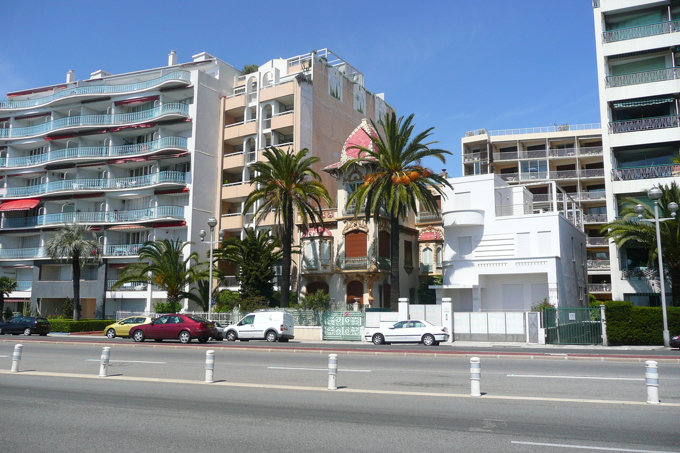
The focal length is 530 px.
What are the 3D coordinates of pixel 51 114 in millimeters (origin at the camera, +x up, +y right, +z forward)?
(11532, -29601, 54719)

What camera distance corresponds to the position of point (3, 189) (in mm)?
55969

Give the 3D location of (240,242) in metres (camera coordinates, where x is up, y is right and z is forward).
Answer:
(-1.08, -6.90, 37.03)

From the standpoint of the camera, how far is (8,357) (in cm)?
1902

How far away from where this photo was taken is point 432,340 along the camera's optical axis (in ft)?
85.0

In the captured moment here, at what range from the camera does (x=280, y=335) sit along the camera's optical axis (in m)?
28.0

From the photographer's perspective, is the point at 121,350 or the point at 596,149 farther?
the point at 596,149

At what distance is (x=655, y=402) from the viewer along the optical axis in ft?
31.1

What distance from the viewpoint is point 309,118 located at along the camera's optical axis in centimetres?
4616

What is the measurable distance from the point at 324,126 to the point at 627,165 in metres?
24.6

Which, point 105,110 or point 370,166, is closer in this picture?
point 370,166

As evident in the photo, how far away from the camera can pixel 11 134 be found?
185ft

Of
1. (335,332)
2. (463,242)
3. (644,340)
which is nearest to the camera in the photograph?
(644,340)

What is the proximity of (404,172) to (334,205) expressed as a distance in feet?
46.1

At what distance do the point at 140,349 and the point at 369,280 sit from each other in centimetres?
1939

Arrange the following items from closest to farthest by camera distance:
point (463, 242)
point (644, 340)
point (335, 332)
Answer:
1. point (644, 340)
2. point (335, 332)
3. point (463, 242)

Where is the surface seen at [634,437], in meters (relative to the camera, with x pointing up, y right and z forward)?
(-2.88, 4.01, 7.26)

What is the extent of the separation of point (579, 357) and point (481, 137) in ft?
159

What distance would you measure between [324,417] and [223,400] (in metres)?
2.48

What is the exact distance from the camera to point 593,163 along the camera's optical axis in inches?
2393

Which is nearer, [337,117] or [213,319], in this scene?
[213,319]

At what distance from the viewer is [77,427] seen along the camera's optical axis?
801 centimetres

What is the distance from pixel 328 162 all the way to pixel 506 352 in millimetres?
30425
